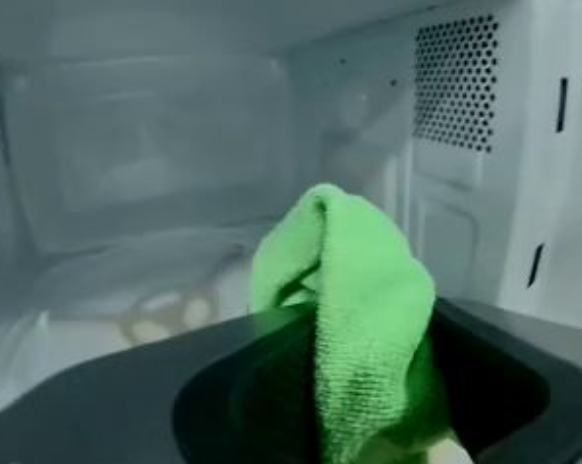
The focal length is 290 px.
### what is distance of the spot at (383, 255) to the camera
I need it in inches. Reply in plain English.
The spot at (383, 255) appears at a camera distance of 3.4 inches.

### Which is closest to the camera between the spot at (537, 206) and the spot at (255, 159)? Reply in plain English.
Between the spot at (255, 159) and the spot at (537, 206), the nearer to the camera turns out to be the spot at (537, 206).

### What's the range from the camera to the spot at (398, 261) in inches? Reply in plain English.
The spot at (398, 261) is at a depth of 3.4 inches.

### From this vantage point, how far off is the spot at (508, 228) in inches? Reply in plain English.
The camera sees the spot at (508, 228) at a depth of 4.0 inches.

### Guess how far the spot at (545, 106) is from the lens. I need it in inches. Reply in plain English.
By my estimate, the spot at (545, 106) is 3.1 inches from the camera.

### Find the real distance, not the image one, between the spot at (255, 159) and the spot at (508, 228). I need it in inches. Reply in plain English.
Straight-line distance, the spot at (255, 159) to the spot at (508, 228): 11.1 inches.

